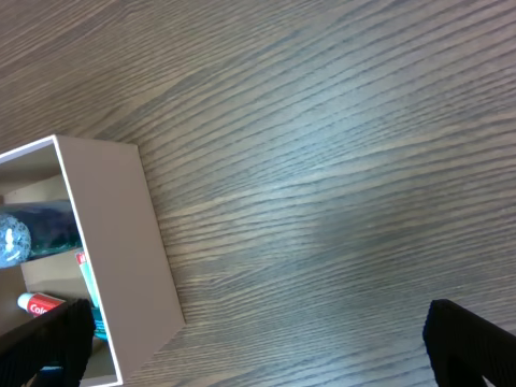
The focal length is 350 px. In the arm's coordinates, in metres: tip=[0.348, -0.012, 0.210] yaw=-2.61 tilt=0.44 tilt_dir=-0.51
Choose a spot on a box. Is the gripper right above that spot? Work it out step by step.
Box: pixel (86, 171)
Where the gripper would land: (312, 218)
Error right in the picture ≈ -0.167 m
Error up in the picture ≈ 0.041 m
Picture right, in the arm's axes = (cos(yaw), sin(yaw)) = (cos(-2.61), sin(-2.61)) = (-0.862, -0.507)
Picture up, in the arm's axes = (-sin(yaw), cos(yaw)) = (0.507, -0.862)
Move = error right × picture right + error up × picture up = -0.167 × (-0.862, -0.507) + 0.041 × (0.507, -0.862) = (0.165, 0.049) m
Target = tip + move = (0.348, -0.012) + (0.165, 0.049) = (0.513, 0.037) m
Distance to move = √(0.165² + 0.049²) = 0.172 m
Lined up (within 0.02 m)? 0.172 ≥ 0.02, so no
